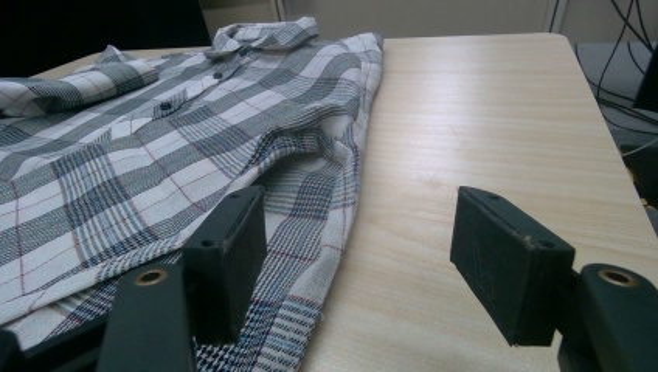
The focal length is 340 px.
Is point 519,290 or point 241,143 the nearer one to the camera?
point 519,290

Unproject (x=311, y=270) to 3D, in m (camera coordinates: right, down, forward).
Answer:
(-0.007, 0.036, 0.145)

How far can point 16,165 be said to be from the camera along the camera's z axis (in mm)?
284

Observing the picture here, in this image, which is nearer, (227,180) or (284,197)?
(284,197)

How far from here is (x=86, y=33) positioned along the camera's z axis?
134.6 centimetres

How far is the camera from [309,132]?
222mm

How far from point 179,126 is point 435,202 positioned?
227 mm

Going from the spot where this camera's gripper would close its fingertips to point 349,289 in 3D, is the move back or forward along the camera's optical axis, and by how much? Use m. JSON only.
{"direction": "forward", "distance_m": 0.037}

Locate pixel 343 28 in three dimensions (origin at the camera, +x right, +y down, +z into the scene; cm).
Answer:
(7.3, -75.1, 159.9)

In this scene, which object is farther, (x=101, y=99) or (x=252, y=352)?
(x=101, y=99)

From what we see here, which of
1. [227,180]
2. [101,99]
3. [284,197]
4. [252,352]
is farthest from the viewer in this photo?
[101,99]

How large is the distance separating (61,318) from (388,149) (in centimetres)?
20.5

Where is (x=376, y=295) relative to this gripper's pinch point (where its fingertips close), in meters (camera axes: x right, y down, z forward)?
(0.012, 0.040, 0.033)

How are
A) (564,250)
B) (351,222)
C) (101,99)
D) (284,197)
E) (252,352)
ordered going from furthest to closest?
(101,99), (284,197), (351,222), (252,352), (564,250)

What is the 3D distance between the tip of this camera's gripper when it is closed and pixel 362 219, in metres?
0.073

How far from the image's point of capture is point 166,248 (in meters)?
0.178

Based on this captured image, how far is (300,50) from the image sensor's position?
0.434 metres

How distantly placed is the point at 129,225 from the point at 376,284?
0.149 metres

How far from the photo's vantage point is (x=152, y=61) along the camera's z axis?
51.9cm

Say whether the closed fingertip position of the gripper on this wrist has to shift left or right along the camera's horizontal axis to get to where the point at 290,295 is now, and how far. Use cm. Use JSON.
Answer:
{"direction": "left", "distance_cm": 2.4}

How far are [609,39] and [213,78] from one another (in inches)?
60.48

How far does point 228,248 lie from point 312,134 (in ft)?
0.522

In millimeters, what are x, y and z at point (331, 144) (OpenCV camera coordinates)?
(2, -28, 225)

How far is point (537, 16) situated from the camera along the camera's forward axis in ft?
4.275

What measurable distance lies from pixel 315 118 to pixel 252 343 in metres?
0.140

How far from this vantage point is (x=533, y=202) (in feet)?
0.578

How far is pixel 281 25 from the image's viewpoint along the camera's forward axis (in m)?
0.492
